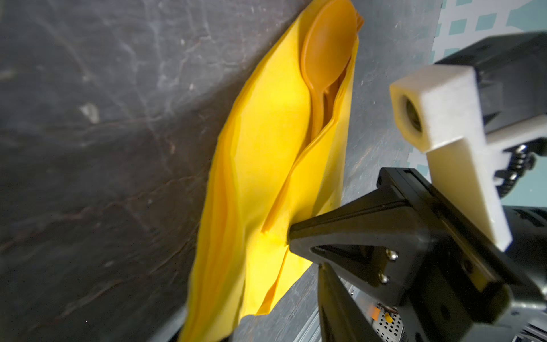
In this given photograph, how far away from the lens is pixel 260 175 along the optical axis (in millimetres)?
106

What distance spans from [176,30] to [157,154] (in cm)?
4.0

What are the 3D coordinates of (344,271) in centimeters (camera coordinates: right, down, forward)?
(4.7, 6.9, 13.3)

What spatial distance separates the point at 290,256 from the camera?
5.66 inches

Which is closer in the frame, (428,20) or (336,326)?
(336,326)

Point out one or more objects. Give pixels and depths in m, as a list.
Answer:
- spoon (325, 53): 0.114 m

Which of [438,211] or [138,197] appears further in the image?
[438,211]

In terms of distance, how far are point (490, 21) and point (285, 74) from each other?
0.667 m

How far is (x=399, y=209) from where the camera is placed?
11.6 centimetres

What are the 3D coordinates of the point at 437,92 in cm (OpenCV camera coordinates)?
(6.4, -2.7, 7.7)

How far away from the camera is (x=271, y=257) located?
12.8cm

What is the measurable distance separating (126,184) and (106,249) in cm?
2.1

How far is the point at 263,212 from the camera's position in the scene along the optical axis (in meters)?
0.114

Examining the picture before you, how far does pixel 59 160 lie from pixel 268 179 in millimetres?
81

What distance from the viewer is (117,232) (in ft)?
0.208

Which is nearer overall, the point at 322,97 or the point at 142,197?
the point at 142,197

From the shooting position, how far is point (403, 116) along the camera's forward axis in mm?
102

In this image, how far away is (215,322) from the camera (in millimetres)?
65
